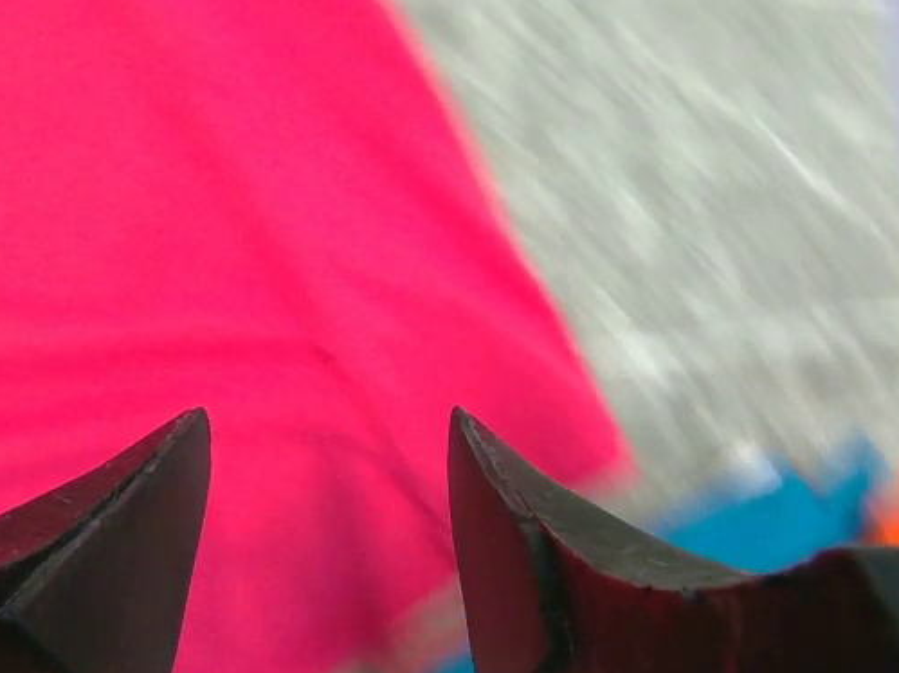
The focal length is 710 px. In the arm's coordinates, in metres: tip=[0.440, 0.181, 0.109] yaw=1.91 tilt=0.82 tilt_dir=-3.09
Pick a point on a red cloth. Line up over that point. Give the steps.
Red cloth: at (107, 173)
Spot straight below the gripper: (257, 371)
Gap right in the picture ≈ -0.046 m
Gap up in the picture ≈ 0.064 m
Picture right, in the arm's axes = (cos(yaw), sin(yaw)) = (cos(1.91), sin(1.91)) = (-0.333, 0.943)
Picture up, in the arm's axes = (-sin(yaw), cos(yaw)) = (-0.943, -0.333)
Move = gap right × picture right + gap up × picture up = -0.046 × (-0.333, 0.943) + 0.064 × (-0.943, -0.333) = (-0.045, -0.065) m
New position = tip + move = (0.440, 0.181) + (-0.045, -0.065) = (0.395, 0.116) m
Length of the move = √((-0.045)² + (-0.065)²) = 0.079 m
Already lined up (within 0.02 m)? 0.079 ≥ 0.02, so no
